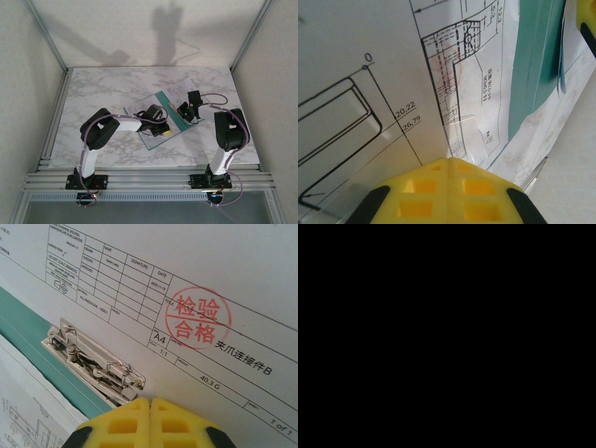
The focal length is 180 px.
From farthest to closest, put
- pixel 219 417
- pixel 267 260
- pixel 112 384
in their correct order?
pixel 112 384 > pixel 219 417 > pixel 267 260

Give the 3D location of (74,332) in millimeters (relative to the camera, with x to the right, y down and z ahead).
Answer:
(-44, -3, 108)

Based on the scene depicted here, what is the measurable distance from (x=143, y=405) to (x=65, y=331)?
0.220 ft

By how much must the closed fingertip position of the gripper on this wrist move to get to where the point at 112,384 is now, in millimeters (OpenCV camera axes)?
(-21, -10, 8)

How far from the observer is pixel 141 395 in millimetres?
95

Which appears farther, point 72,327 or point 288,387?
point 72,327

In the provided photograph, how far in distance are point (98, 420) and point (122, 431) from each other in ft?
0.038

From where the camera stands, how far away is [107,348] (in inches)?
3.86

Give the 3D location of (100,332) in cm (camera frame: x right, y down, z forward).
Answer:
(-2.6, -0.3, 9.7)

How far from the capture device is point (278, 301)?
56 millimetres

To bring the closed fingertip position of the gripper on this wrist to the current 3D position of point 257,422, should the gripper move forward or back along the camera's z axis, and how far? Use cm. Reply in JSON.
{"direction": "back", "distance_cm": 2.3}

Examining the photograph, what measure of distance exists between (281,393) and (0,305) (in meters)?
0.210

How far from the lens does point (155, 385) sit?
8.8cm

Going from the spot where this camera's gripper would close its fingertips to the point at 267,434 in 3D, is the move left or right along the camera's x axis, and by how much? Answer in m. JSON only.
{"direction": "right", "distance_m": 0.044}

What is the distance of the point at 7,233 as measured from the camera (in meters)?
0.124

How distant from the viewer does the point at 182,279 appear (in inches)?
2.69

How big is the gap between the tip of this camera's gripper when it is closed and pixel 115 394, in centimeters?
2.1

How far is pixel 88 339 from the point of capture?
0.340 ft

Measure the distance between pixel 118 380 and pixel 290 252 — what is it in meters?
0.086

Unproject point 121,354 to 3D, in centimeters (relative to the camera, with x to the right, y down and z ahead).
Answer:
(-1.4, 0.9, 9.4)

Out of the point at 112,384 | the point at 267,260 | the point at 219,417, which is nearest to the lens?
the point at 267,260

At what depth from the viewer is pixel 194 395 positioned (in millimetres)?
80

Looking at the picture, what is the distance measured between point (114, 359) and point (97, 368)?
1.5 cm

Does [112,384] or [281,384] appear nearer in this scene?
[281,384]

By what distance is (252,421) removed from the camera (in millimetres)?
71

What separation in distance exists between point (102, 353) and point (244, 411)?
0.072 metres
